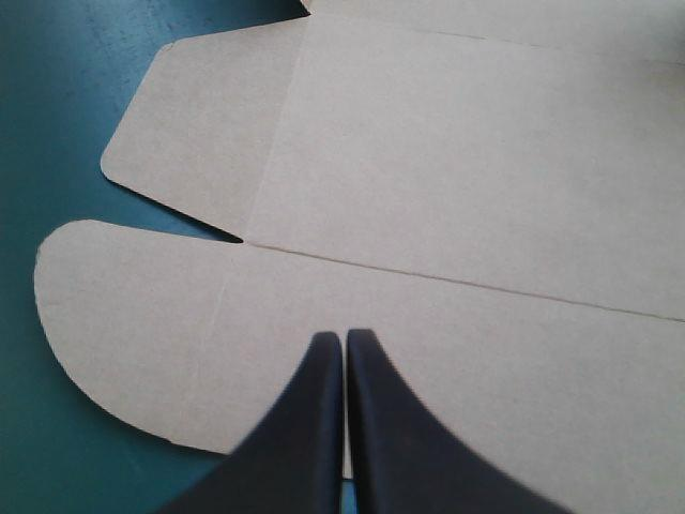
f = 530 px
### Estimate depth: the surface at (x=404, y=285).
(1) 6.1 inches
(2) 3.5 inches
(3) 10.6 inches
(4) 18.3 inches
(3)

### Estimate depth: the surface at (x=321, y=398).
(1) 6.8 inches
(2) 1.7 inches
(3) 3.4 inches
(3)

### Estimate depth: the surface at (x=438, y=56).
(1) 21.6 inches
(2) 50.5 inches
(3) 33.0 inches
(4) 14.1 inches
(4)

### Estimate depth: the surface at (x=593, y=278).
(1) 3.2 inches
(2) 10.8 inches
(3) 5.9 inches
(2)

### Estimate depth: the surface at (x=481, y=305).
(1) 4.8 inches
(2) 10.4 inches
(2)

### Estimate depth: the surface at (x=329, y=240).
(1) 11.0 inches
(2) 17.3 inches
(1)

### What's the spatial distance between the surface at (x=329, y=240) and the surface at (x=321, y=398)?
(1) 7.7 inches
(2) 4.3 inches
(1)

